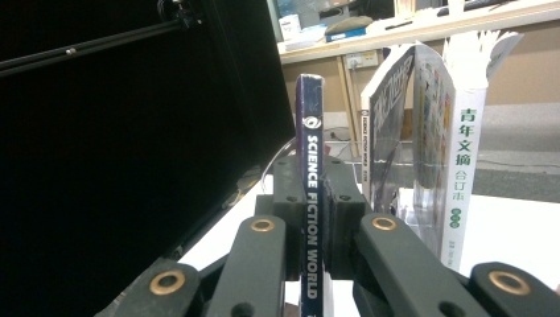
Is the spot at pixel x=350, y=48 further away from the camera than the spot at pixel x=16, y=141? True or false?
True
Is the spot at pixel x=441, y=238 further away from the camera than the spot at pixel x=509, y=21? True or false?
False
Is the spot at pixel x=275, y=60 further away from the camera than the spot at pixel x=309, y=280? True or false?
True
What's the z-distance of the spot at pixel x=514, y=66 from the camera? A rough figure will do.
Approx. 125 centimetres
